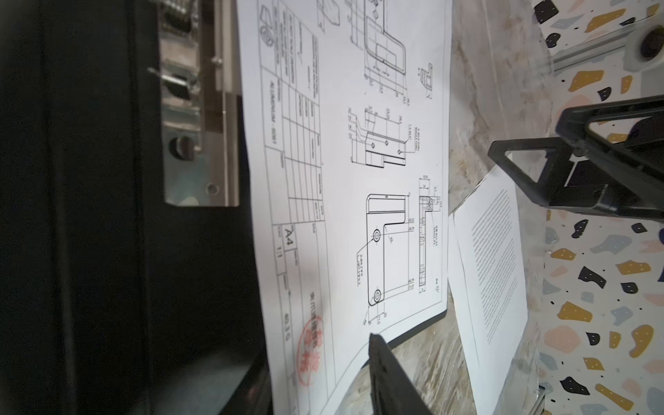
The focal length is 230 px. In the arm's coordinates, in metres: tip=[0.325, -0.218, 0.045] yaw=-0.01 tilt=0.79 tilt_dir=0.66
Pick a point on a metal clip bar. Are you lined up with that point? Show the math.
Metal clip bar: at (199, 107)
Spot straight below the gripper: (287, 326)
Error right in the image ~ -0.039 m
Error up in the image ~ 0.091 m
Image right, in the arm's axes = (cos(yaw), sin(yaw)) = (cos(-0.01), sin(-0.01)) = (1.000, -0.010)
Image up, in the arm's axes = (-sin(yaw), cos(yaw)) = (0.010, 1.000)
Move = error right * image right + error up * image up = -0.039 * (1.000, -0.010) + 0.091 * (0.010, 1.000) = (-0.038, 0.091) m
Target = tip + move = (0.325, -0.218) + (-0.038, 0.091) = (0.287, -0.127) m
Distance to move = sqrt((-0.038)**2 + 0.091**2) = 0.099 m
Lined up (within 0.02 m)? 0.099 >= 0.02, so no
